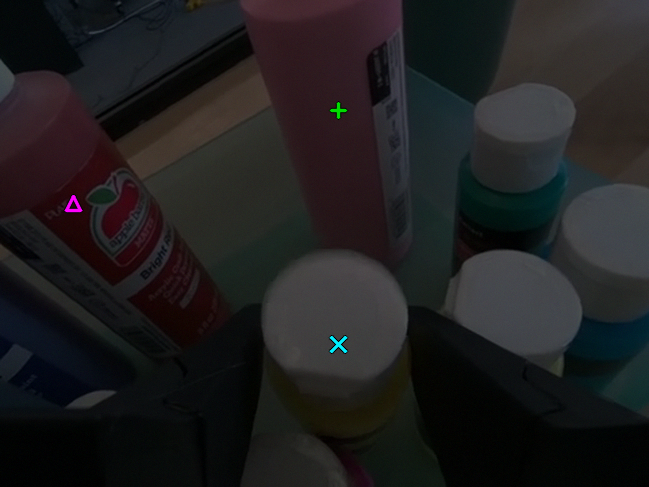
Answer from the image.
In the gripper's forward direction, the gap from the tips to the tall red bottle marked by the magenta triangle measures 31 mm.
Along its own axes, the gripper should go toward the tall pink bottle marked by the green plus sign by 4 mm to the right and 49 mm up.
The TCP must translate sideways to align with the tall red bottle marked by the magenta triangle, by 76 mm to the left.
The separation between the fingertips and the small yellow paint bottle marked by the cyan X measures 21 mm.
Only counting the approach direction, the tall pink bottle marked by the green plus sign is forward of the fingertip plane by 52 mm.
